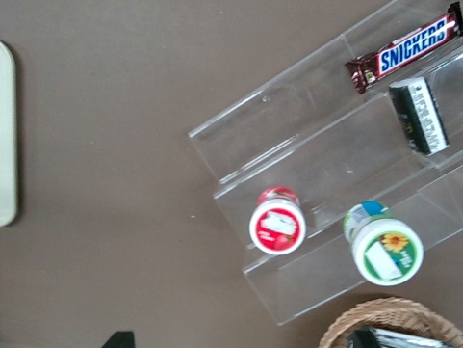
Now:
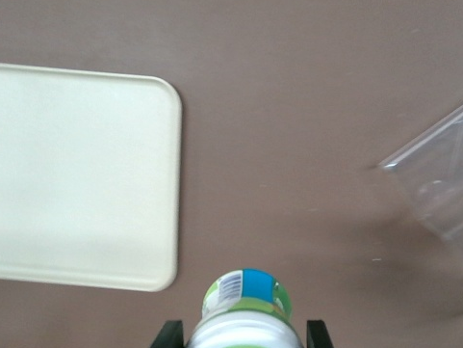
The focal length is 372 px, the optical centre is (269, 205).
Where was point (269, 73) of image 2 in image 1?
[93, 41]
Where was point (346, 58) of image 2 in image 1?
[160, 32]
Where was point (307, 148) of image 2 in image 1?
[129, 112]
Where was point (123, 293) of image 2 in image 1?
out of view
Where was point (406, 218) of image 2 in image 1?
[217, 181]
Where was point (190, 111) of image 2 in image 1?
[25, 69]
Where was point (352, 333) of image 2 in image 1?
[174, 279]
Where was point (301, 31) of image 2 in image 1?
[120, 4]
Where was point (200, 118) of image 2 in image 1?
[35, 76]
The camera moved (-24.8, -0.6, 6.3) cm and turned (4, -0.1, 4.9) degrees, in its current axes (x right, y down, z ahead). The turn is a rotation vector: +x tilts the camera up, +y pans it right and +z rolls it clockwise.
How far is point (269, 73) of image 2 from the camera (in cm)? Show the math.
Same point in image 1: (93, 41)
Lens distortion: small
Without the rotation = (93, 41) rotated by (-4, 0.1, -4.9) degrees = (86, 86)
Parallax in x = 86 - 269 = -183 px
Pixels from centre = 86 - 269 = -183 px
Depth = (focal length × move right - pixels from centre × move ahead) / parallax = (372 × (-24.8) - (-183) × 6.3) / (-183) = (-9225.6 - (-1152.9)) / (-183) = -8072.7 / (-183) = 44.1 cm
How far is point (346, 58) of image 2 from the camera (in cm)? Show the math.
Same point in image 1: (160, 32)
Lens distortion: small
Without the rotation = (160, 32) rotated by (-4, 0.1, -4.9) degrees = (151, 72)
Parallax in x = 151 - 346 = -195 px
Pixels from centre = 151 - 269 = -118 px
Depth = (focal length × move right - pixels from centre × move ahead) / parallax = (372 × (-24.8) - (-118) × 6.3) / (-195) = (-9225.6 - (-743.4)) / (-195) = -8482.2 / (-195) = 43.5 cm
